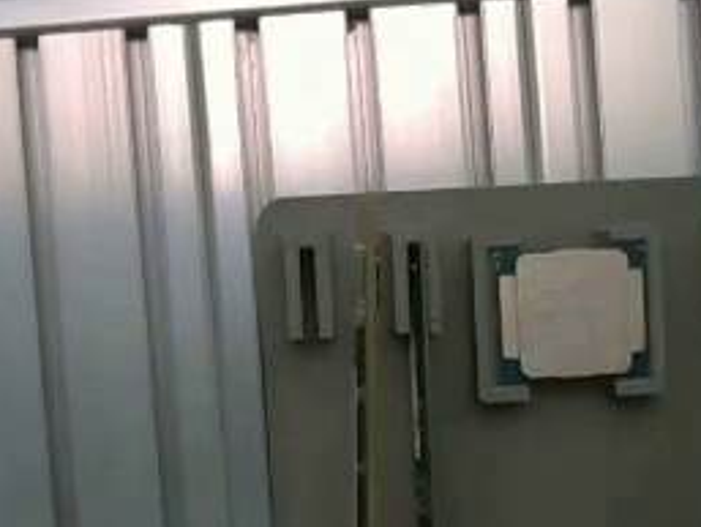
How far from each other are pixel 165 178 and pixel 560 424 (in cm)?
16.6

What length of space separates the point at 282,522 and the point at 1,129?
17.4 cm

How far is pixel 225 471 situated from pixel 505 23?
0.19 meters

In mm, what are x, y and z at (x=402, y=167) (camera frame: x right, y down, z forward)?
(18, -34, 390)

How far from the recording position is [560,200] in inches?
15.12

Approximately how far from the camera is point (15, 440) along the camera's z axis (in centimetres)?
38.0

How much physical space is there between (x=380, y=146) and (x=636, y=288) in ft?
0.34

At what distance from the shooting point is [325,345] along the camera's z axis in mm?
377

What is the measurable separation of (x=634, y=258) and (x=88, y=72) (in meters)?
0.20

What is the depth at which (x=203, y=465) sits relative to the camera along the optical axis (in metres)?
0.38

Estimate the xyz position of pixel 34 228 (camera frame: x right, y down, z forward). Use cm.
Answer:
(-11.5, -1.3, 38.6)

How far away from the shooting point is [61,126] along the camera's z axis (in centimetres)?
38.7

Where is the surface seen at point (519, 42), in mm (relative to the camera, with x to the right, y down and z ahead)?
(60, -79, 395)

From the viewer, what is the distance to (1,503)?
0.38 m

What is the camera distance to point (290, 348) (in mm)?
377

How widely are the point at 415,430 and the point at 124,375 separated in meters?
0.11

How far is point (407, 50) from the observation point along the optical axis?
393mm

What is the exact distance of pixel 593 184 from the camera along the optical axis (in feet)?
1.26
